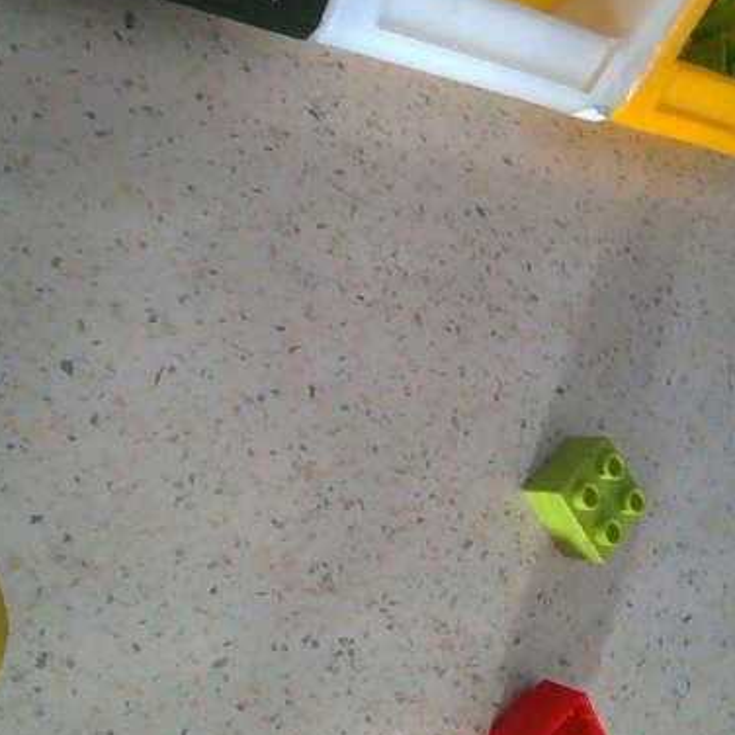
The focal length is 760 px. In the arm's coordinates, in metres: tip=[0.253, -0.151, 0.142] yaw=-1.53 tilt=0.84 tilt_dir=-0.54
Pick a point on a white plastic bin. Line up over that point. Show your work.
White plastic bin: at (573, 59)
Going straight down, the gripper lands at: (120, 530)
Gap right in the picture: about 0.133 m
Gap up in the picture: about 0.158 m
Picture right, in the arm's axes = (cos(yaw), sin(yaw)) = (cos(-1.53), sin(-1.53)) = (0.041, -0.999)
Picture up, in the arm's axes = (-sin(yaw), cos(yaw)) = (0.999, 0.041)
Move = gap right * picture right + gap up * picture up = 0.133 * (0.041, -0.999) + 0.158 * (0.999, 0.041) = (0.163, -0.126) m
New position = tip + move = (0.253, -0.151) + (0.163, -0.126) = (0.416, -0.277) m
Distance to move = sqrt(0.163^2 + (-0.126)^2) = 0.206 m
Lined up before the move (within 0.02 m)? 0.206 >= 0.02, so no
